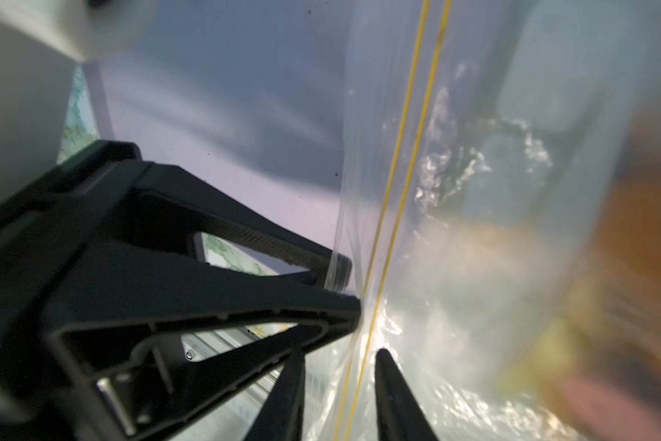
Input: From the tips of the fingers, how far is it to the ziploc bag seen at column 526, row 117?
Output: 11.0 cm away.
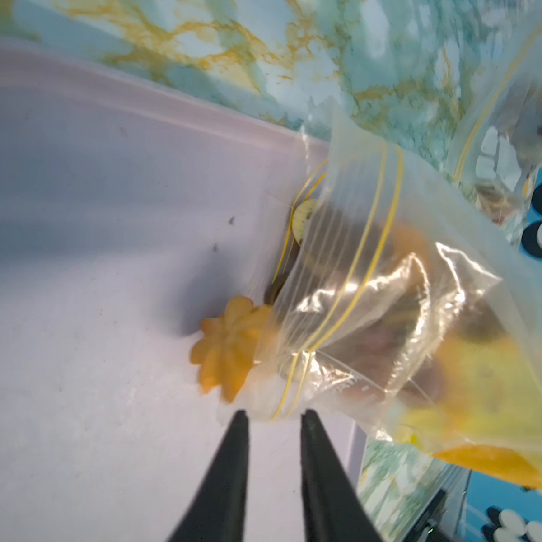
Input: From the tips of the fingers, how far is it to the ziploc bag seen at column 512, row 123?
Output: 40.1 cm away.
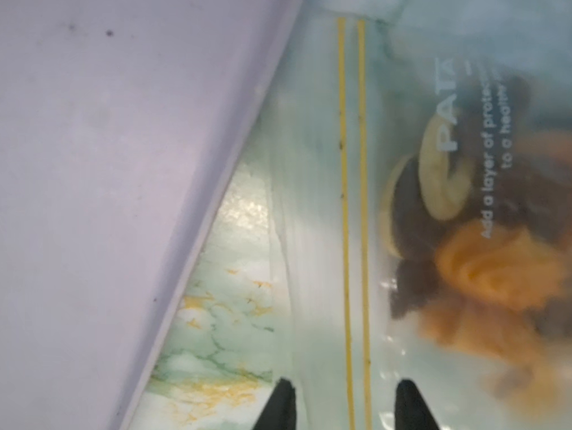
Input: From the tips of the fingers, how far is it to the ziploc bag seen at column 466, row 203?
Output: 6.3 cm away.
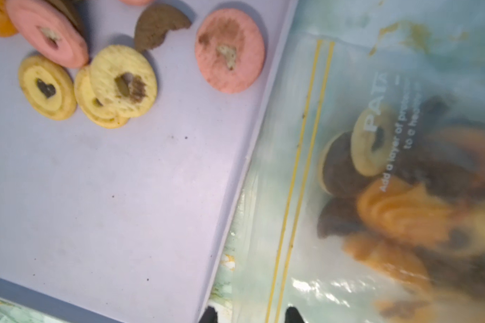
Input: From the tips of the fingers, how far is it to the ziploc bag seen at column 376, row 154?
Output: 9.4 cm away.
